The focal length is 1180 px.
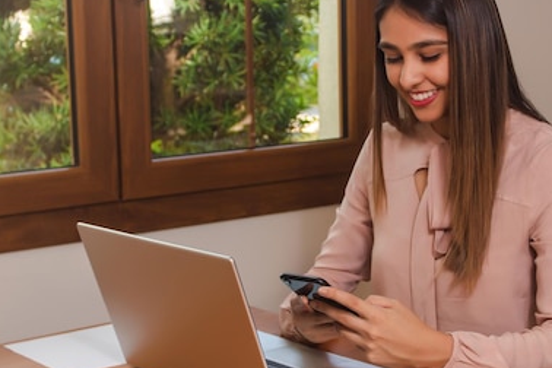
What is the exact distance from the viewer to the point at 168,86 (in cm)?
271

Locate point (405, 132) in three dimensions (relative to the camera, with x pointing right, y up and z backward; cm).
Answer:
(24, 10, -218)

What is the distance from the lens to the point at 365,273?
2.31 metres

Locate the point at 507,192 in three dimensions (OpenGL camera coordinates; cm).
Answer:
(39, -1, -198)

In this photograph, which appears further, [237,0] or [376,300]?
[237,0]

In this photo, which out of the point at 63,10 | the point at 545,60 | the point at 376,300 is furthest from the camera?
the point at 545,60

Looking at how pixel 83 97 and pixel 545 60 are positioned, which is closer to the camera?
pixel 83 97

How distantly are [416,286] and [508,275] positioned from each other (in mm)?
169

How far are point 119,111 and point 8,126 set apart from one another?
243mm

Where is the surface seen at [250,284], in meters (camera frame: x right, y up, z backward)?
(-0.06, -0.24, -2.84)

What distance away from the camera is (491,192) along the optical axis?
1.97 meters

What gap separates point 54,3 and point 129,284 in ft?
3.19

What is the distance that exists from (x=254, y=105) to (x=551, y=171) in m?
1.05

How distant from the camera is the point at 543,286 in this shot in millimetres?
1901

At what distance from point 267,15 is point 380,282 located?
3.15ft

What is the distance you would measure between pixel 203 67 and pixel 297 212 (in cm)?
43

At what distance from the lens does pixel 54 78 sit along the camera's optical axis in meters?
2.55

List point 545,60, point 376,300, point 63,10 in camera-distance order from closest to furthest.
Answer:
point 376,300 < point 63,10 < point 545,60

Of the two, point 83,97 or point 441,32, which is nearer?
point 441,32

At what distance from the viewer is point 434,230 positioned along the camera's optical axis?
2.05m

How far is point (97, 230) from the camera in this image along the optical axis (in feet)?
5.82

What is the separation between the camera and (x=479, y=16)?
6.50 feet

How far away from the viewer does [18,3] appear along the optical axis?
2491mm
